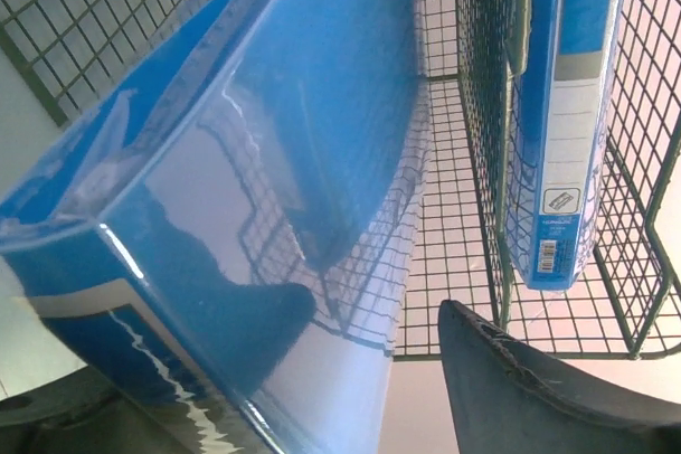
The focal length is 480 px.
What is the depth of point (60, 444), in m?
0.061
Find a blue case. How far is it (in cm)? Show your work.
Pixel: (561, 86)
Edge pixels: (510, 129), (605, 139)
Size in pixels = √((605 − 510)² + (139 − 129)²) = 96 px
Real size ≈ 3.4 cm
Depth = focal length × real size / size in pixels = 480 × 3.4 / 96 = 17.0 cm
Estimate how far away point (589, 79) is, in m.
0.158
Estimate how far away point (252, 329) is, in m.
0.093
